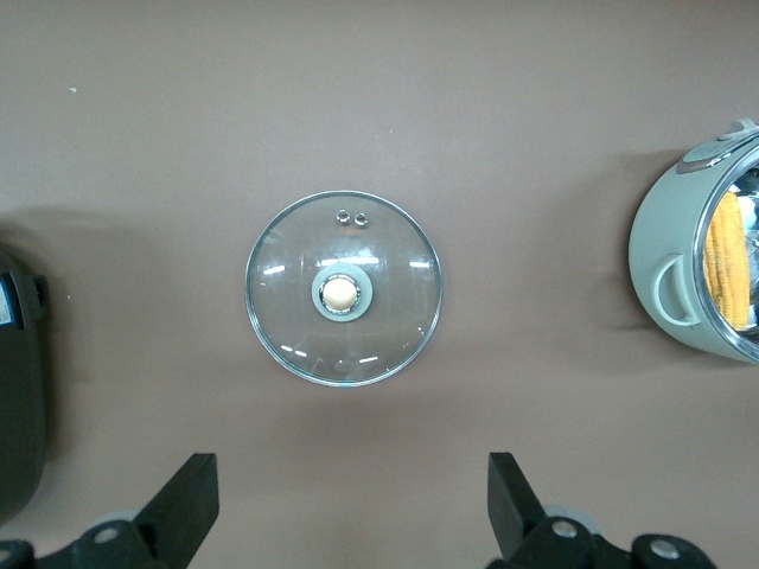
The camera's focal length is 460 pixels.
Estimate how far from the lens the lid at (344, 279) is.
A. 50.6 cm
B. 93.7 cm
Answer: A. 50.6 cm
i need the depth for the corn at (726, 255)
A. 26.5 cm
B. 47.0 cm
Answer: B. 47.0 cm
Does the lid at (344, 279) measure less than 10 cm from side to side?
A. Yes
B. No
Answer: B. No
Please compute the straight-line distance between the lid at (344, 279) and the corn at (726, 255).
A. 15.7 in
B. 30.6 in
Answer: A. 15.7 in
